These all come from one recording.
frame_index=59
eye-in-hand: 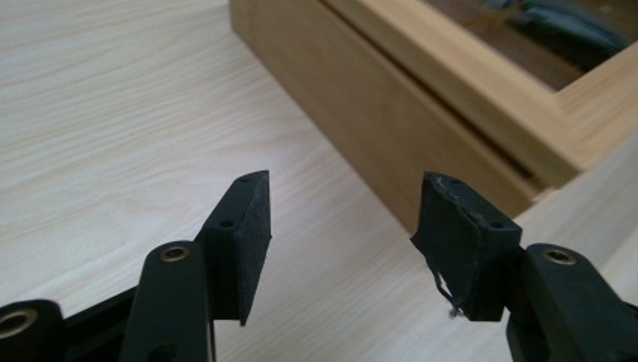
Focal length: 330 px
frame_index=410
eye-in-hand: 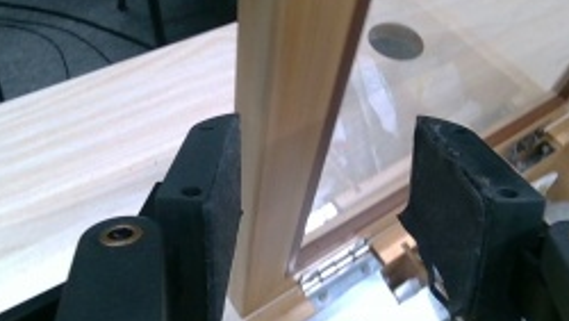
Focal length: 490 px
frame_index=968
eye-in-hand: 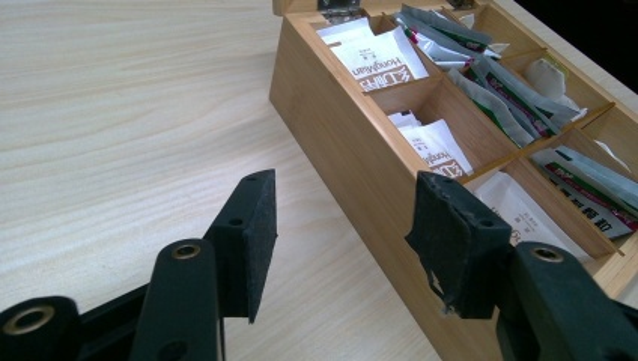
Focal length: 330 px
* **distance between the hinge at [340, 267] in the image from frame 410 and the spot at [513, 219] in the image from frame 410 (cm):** 15.2
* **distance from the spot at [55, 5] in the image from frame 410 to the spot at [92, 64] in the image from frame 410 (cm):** 26.8
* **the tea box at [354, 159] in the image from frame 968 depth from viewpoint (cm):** 19.5
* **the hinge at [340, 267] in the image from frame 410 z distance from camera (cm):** 22.1
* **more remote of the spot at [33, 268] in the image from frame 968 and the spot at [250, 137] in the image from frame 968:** spot at [250, 137] in the image from frame 968
